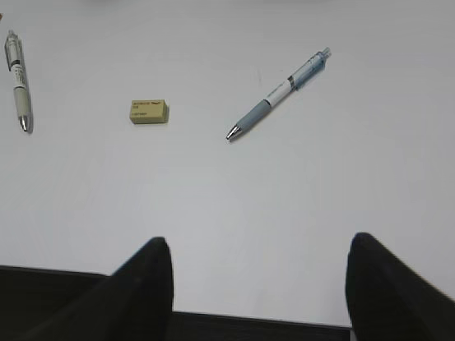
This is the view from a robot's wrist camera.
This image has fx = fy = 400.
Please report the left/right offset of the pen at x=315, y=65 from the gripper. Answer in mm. For the pen at x=315, y=65: 60 mm to the right.
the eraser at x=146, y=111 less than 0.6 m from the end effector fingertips Yes
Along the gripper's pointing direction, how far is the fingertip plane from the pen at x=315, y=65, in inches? Something like 12.4 in.
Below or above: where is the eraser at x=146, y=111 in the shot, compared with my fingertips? The eraser at x=146, y=111 appears above the fingertips in the shot.
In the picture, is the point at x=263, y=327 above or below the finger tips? The point at x=263, y=327 appears below the finger tips in the picture.
